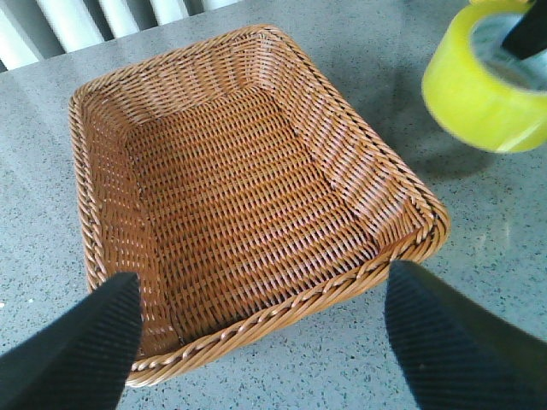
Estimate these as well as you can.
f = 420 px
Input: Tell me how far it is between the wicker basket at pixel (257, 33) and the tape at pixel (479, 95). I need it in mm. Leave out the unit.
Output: 290
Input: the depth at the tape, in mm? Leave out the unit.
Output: 245
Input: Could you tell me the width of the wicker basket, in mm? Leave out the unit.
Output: 240
